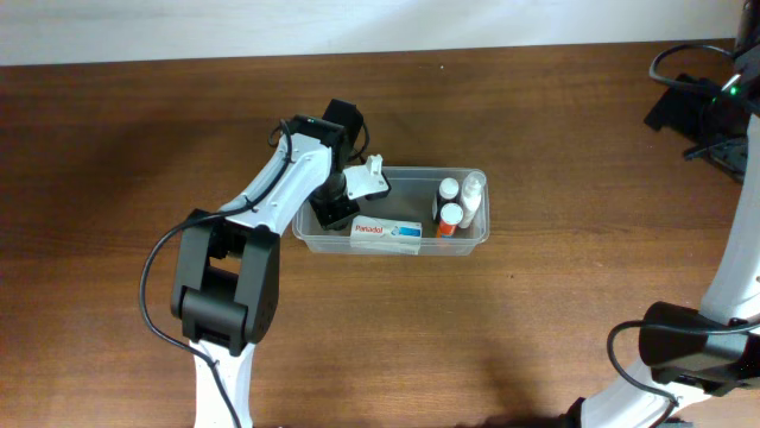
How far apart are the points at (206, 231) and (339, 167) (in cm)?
23.9
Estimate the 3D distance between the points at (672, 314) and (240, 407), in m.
0.48
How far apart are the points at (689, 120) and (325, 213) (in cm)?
50.0
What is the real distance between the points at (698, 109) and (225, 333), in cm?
56.1
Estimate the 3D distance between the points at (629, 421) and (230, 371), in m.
0.44
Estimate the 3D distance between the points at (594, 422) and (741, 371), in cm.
21.6
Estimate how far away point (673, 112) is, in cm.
60.3
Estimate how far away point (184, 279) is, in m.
0.53
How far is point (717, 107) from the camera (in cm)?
53.8
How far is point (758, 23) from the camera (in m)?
0.50
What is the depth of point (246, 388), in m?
0.65
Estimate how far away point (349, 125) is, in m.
0.78
